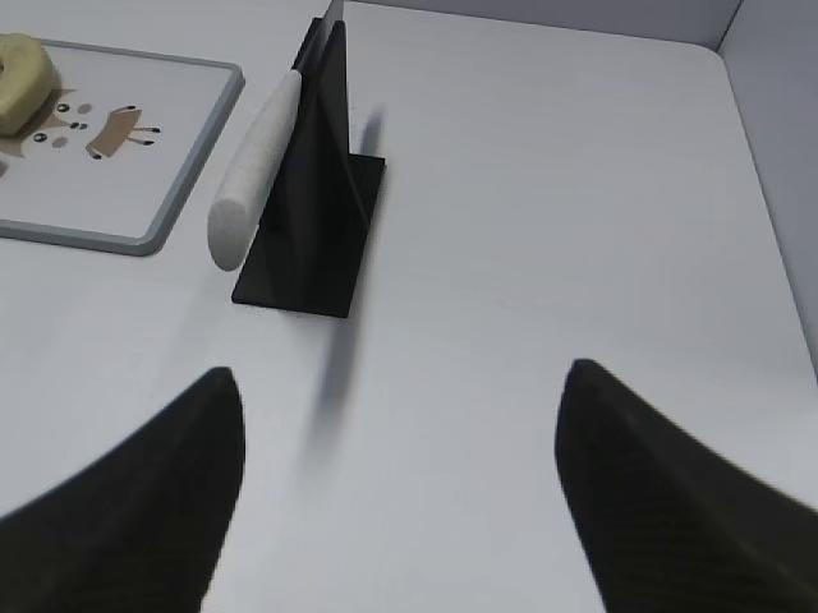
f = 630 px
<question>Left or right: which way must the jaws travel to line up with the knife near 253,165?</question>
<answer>left</answer>
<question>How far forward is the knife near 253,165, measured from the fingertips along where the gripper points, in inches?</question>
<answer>7.3</answer>
